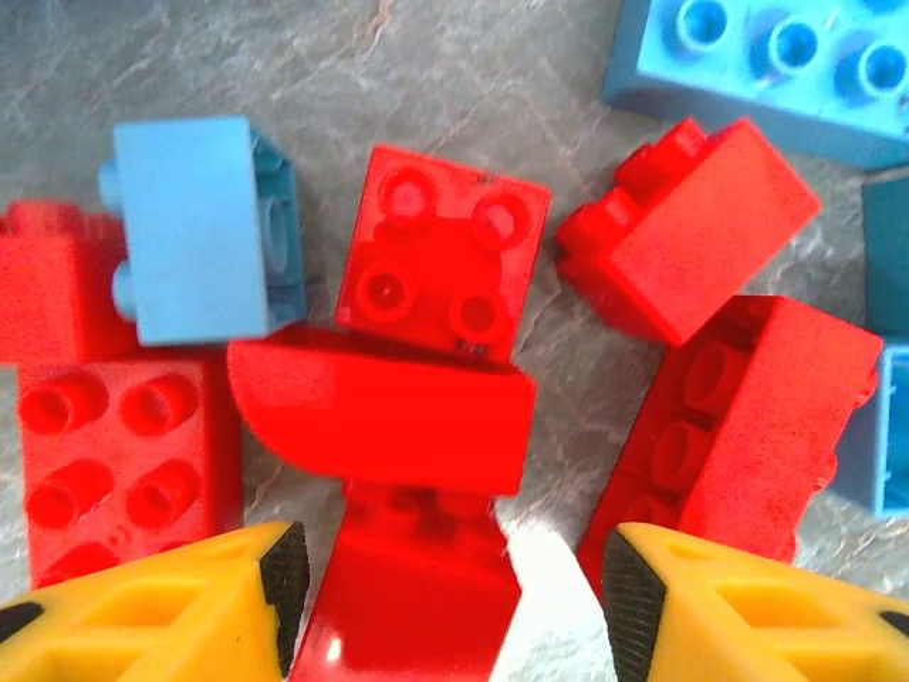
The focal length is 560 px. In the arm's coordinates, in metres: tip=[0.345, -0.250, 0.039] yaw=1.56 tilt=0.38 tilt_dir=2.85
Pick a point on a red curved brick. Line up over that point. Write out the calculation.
Red curved brick: at (377, 412)
Spot straight below the gripper: (454, 549)
Gap right in the picture ~ -0.011 m
Gap up in the picture ~ 0.024 m
Picture right, in the arm's axes = (cos(yaw), sin(yaw)) = (cos(1.56), sin(1.56)) = (0.011, 1.000)
Picture up, in the arm's axes = (-sin(yaw), cos(yaw)) = (-1.000, 0.011)
Move = gap right * picture right + gap up * picture up = -0.011 * (0.011, 1.000) + 0.024 * (-1.000, 0.011) = (-0.024, -0.011) m
New position = tip + move = (0.345, -0.250) + (-0.024, -0.011) = (0.321, -0.261) m
Length of the move = sqrt((-0.024)**2 + (-0.011)**2) = 0.026 m
Lined up before moving (within 0.02 m)? 0.026 >= 0.02, so no
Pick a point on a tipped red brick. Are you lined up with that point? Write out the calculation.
Tipped red brick: at (689, 229)
Spot straight below the gripper: (454, 549)
Gap right in the picture ~ 0.037 m
Gap up in the picture ~ 0.051 m
Picture right, in the arm's axes = (cos(yaw), sin(yaw)) = (cos(1.56), sin(1.56)) = (0.011, 1.000)
Picture up, in the arm's axes = (-sin(yaw), cos(yaw)) = (-1.000, 0.011)
Move = gap right * picture right + gap up * picture up = 0.037 * (0.011, 1.000) + 0.051 * (-1.000, 0.011) = (-0.051, 0.038) m
New position = tip + move = (0.345, -0.250) + (-0.051, 0.038) = (0.294, -0.212) m
Length of the move = sqrt((-0.051)**2 + 0.038**2) = 0.064 m
Lined up (within 0.02 m)? 0.064 >= 0.02, so no
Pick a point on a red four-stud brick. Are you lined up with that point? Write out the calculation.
Red four-stud brick: at (121, 455)
Spot straight below the gripper: (454, 549)
Gap right in the picture ~ -0.056 m
Gap up in the picture ~ 0.015 m
Picture right, in the arm's axes = (cos(yaw), sin(yaw)) = (cos(1.56), sin(1.56)) = (0.011, 1.000)
Picture up, in the arm's axes = (-sin(yaw), cos(yaw)) = (-1.000, 0.011)
Move = gap right * picture right + gap up * picture up = -0.056 * (0.011, 1.000) + 0.015 * (-1.000, 0.011) = (-0.016, -0.056) m
New position = tip + move = (0.345, -0.250) + (-0.016, -0.056) = (0.329, -0.306) m
Length of the move = sqrt((-0.016)**2 + (-0.056)**2) = 0.058 m
Lined up (within 0.02 m)? 0.058 >= 0.02, so no
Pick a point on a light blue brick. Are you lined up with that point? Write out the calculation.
Light blue brick: at (208, 229)
Spot straight below the gripper: (454, 549)
Gap right in the picture ~ -0.036 m
Gap up in the picture ~ 0.053 m
Picture right, in the arm's axes = (cos(yaw), sin(yaw)) = (cos(1.56), sin(1.56)) = (0.011, 1.000)
Picture up, in the arm's axes = (-sin(yaw), cos(yaw)) = (-1.000, 0.011)
Move = gap right * picture right + gap up * picture up = -0.036 * (0.011, 1.000) + 0.053 * (-1.000, 0.011) = (-0.053, -0.035) m
New position = tip + move = (0.345, -0.250) + (-0.053, -0.035) = (0.292, -0.285) m
Length of the move = sqrt((-0.053)**2 + (-0.035)**2) = 0.064 m
Lined up (within 0.02 m)? 0.064 >= 0.02, so no
